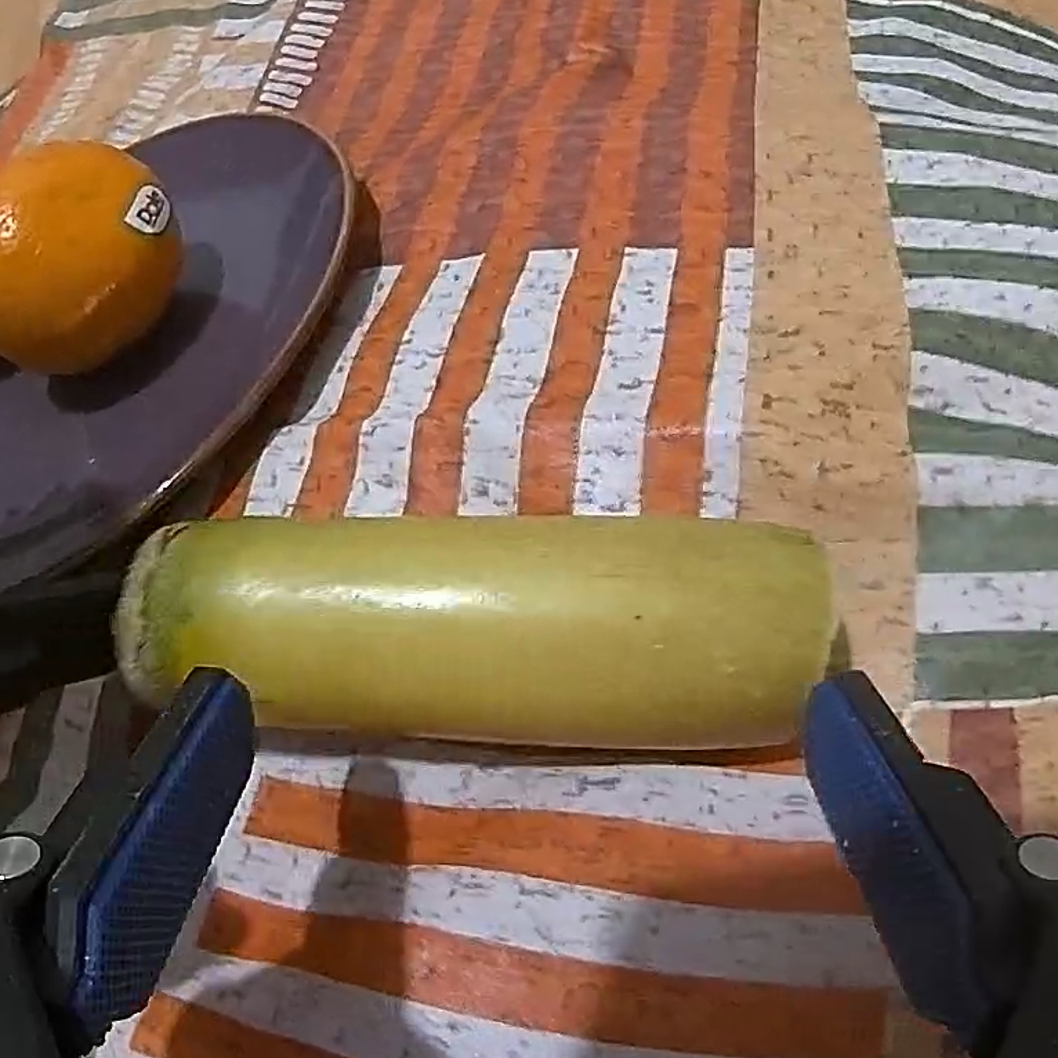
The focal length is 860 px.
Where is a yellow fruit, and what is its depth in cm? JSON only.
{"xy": [68, 236], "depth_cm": 19.4}
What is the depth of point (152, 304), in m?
0.214
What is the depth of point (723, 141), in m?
0.211
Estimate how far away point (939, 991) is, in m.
0.063
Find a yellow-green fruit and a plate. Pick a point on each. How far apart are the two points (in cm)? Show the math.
Yellow-green fruit: at (613, 636), depth ≈ 12.2 cm
Plate: at (76, 460), depth ≈ 21.3 cm
Difference in the image plane ≈ 13.9 cm
Depth difference = 21.3 - 12.2 = 9.1 cm
Distance = √(difference in the image plane² + depth difference²) = √(13.9² + 9.1²) = 16.6 cm
